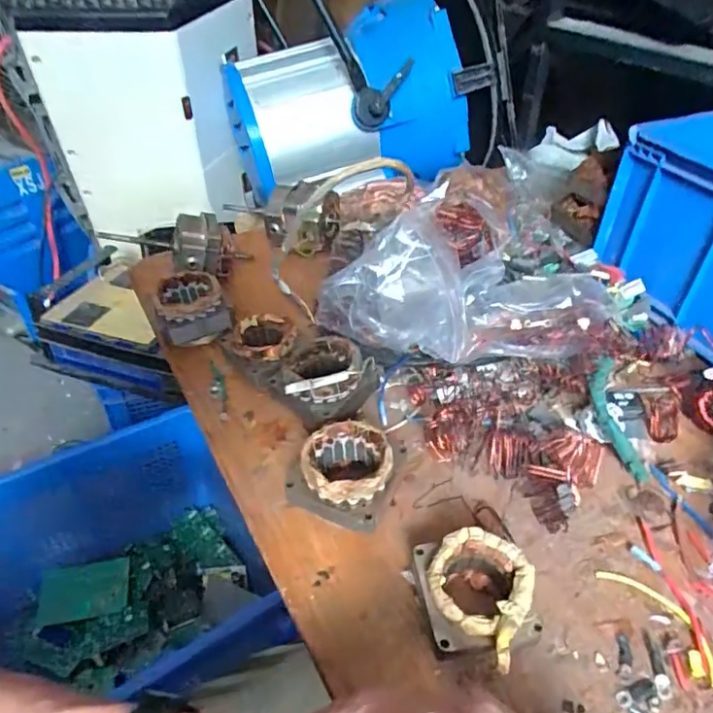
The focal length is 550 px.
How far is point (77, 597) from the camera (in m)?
0.981
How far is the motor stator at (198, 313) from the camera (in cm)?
62.0
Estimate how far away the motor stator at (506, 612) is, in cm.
37.7
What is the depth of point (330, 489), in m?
0.424
